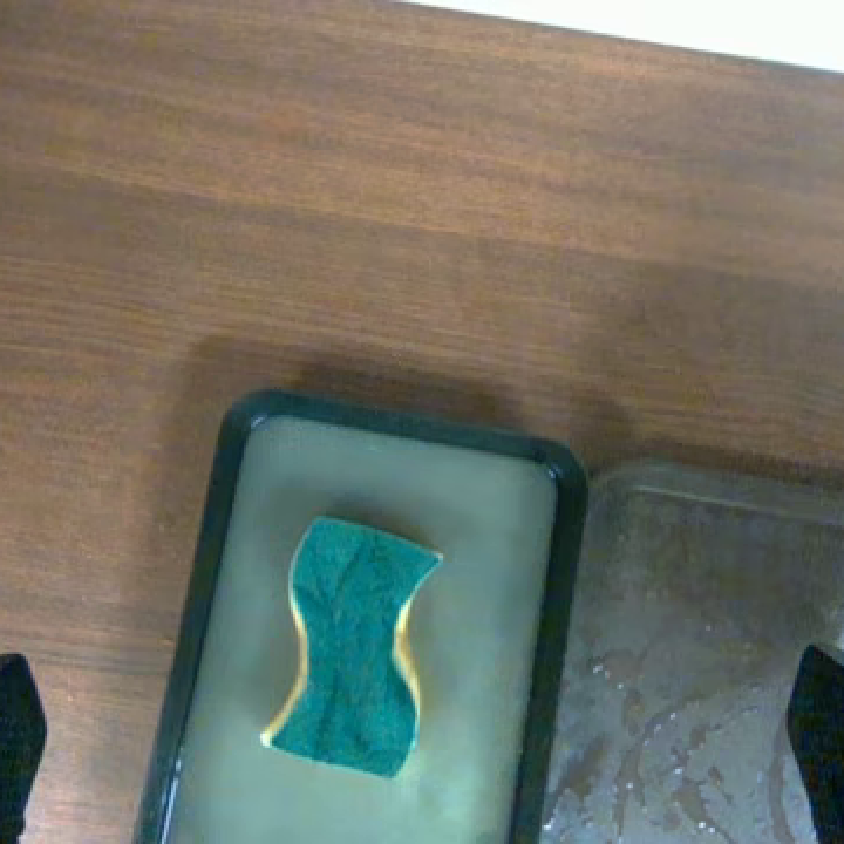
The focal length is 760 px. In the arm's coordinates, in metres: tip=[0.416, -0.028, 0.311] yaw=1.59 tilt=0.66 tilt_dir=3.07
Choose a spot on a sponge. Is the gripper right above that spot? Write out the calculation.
Sponge: pixel (343, 725)
Spot straight below the gripper: (376, 605)
Gap right in the image ≈ -0.014 m
Gap up in the image ≈ -0.058 m
Image right, in the arm's axes = (cos(yaw), sin(yaw)) = (cos(1.59), sin(1.59)) = (-0.019, 1.000)
Image up, in the arm's axes = (-sin(yaw), cos(yaw)) = (-1.000, -0.019)
Move = gap right * image right + gap up * image up = -0.014 * (-0.019, 1.000) + (-0.058) * (-1.000, -0.019) = (0.058, -0.013) m
New position = tip + move = (0.416, -0.028) + (0.058, -0.013) = (0.474, -0.041) m
Length of the move = sqrt(0.058^2 + (-0.013)^2) = 0.059 m
Lined up (within 0.02 m)? 0.059 >= 0.02, so no
